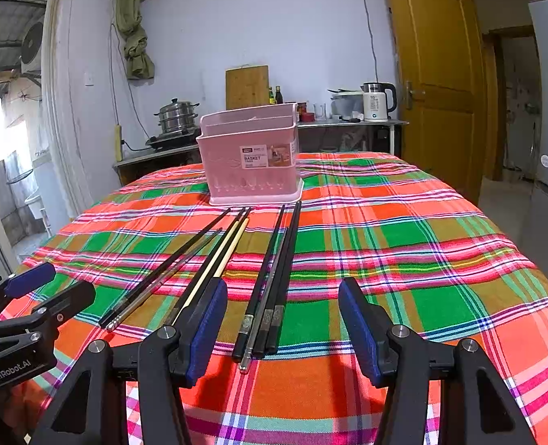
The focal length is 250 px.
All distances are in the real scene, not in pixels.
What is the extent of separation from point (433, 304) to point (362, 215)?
6.15 inches

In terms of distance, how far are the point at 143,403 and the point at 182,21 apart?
7.045 feet

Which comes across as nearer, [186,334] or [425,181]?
[186,334]

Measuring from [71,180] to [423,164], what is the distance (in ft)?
7.309

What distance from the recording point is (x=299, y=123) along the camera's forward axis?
56.80 inches

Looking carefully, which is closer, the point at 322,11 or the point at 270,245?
the point at 270,245

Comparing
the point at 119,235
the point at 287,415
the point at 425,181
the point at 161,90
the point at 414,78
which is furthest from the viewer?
the point at 161,90

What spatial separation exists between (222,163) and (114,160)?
1421 millimetres

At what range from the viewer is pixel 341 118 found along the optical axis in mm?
1520

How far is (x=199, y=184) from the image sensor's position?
473 mm

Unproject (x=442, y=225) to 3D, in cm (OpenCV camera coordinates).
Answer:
(19.0, 0.4, 23.6)

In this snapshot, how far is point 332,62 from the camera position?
4.903 feet

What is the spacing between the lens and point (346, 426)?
9.1 cm

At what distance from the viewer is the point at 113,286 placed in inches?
8.60

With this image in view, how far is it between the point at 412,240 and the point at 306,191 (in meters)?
0.197

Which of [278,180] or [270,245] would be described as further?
[278,180]

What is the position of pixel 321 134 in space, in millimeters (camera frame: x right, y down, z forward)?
(332, -621, 1665)

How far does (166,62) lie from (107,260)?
186.5 centimetres

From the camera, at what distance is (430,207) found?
10.85 inches

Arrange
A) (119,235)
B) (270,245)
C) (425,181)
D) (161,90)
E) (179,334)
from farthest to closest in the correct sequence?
(161,90)
(425,181)
(119,235)
(270,245)
(179,334)

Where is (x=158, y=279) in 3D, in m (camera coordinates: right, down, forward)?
(-0.113, 0.056, 0.222)

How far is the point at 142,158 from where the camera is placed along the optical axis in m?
1.341

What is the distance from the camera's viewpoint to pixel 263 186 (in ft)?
1.194
